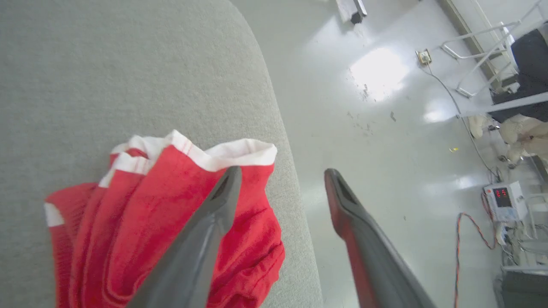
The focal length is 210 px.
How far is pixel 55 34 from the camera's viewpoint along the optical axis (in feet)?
0.53

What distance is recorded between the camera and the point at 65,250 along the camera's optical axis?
0.431 ft

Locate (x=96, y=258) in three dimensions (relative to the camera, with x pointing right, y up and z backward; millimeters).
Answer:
(-114, -68, -130)

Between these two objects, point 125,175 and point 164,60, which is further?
point 164,60

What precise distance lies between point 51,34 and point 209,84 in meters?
0.13

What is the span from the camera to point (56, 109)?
0.490ft

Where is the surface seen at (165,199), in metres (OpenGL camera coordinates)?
(-0.081, -0.035, -0.155)

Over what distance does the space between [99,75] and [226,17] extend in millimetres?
185

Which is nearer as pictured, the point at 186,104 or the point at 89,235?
the point at 89,235

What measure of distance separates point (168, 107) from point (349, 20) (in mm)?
1284

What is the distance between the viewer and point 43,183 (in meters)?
0.13

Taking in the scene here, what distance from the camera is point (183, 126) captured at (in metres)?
0.20

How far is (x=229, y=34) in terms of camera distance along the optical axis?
0.27 m

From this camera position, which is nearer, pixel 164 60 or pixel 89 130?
pixel 89 130

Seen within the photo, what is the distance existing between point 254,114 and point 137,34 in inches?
5.57

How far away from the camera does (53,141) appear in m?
0.14

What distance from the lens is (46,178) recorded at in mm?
136

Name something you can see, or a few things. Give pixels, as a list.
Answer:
- red garment [141,222]
